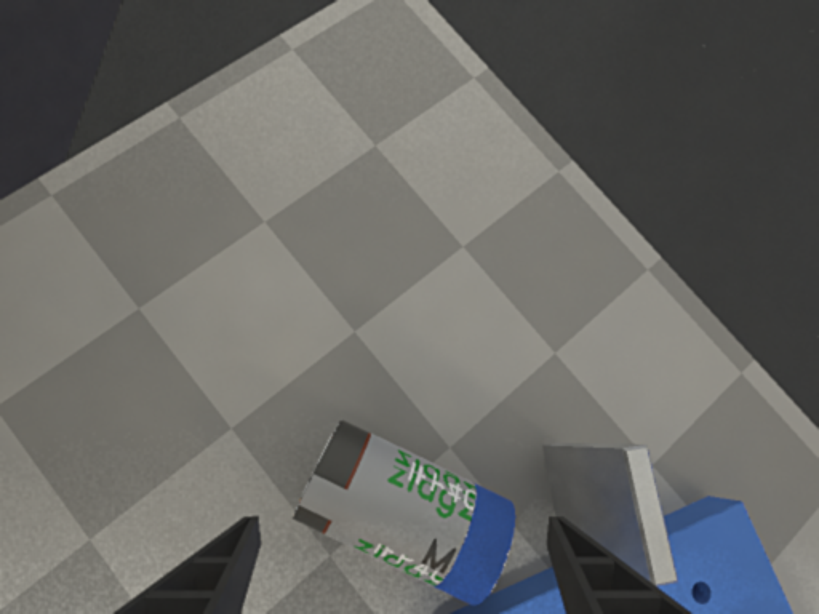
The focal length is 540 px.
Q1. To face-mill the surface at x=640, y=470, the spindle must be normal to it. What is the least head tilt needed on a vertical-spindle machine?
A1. 0 degrees.

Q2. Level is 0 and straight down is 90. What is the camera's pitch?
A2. 75 degrees.

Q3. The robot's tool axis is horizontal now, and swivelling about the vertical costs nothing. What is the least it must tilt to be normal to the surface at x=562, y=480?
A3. 0 degrees.

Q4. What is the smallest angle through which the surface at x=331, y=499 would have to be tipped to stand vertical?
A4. 71 degrees.

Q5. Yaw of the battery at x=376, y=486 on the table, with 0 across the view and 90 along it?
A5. 25 degrees.

